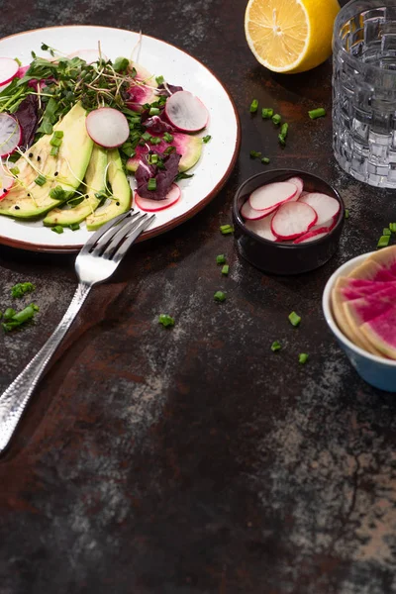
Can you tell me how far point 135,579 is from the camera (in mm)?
1504

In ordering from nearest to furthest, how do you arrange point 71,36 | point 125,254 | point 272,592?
point 272,592
point 125,254
point 71,36

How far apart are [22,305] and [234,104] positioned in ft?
3.09

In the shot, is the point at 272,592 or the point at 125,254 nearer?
the point at 272,592

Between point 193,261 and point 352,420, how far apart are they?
637 mm

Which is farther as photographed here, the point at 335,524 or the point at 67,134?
the point at 67,134

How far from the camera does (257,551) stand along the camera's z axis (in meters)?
1.53

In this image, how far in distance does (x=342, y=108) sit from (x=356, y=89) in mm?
114

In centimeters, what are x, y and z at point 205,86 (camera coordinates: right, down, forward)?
(2, -68, 249)

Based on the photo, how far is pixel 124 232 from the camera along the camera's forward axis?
2041 mm

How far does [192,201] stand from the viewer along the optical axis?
2.14 metres

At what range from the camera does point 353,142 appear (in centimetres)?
223

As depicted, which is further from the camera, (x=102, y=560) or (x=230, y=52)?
(x=230, y=52)

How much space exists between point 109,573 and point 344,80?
144 centimetres

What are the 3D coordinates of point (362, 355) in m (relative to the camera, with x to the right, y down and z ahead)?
(0.35, 0.12, 1.62)

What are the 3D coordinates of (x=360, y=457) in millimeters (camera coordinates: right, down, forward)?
(351, 347, 1663)

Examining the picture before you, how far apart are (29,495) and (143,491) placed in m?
0.24

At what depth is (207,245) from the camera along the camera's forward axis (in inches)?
84.4

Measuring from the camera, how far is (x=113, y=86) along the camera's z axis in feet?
7.82

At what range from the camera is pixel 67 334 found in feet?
6.35

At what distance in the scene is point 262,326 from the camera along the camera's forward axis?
1933mm

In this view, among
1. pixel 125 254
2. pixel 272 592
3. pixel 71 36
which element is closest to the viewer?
pixel 272 592

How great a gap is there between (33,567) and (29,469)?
0.72 feet
